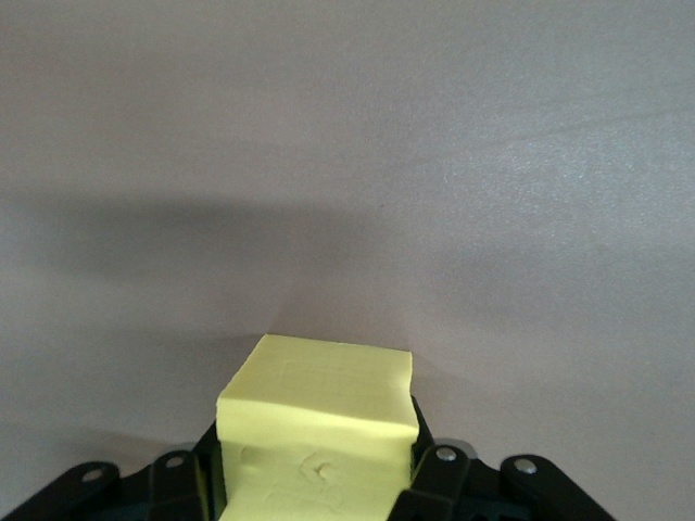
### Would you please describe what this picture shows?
A pale yellow block sits between the black jaws of a gripper, in front of a plain, smooth grey surface with soft shadows.

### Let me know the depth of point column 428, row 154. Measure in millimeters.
164 mm or so.

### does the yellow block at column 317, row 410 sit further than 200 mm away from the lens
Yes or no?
No

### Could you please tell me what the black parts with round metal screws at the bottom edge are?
They appear to be the fingers of the gripper that the camera is mounted on.

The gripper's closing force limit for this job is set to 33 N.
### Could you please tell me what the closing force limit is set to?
The closing force limit is set to 33 N.

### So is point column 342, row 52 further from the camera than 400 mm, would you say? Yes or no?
No

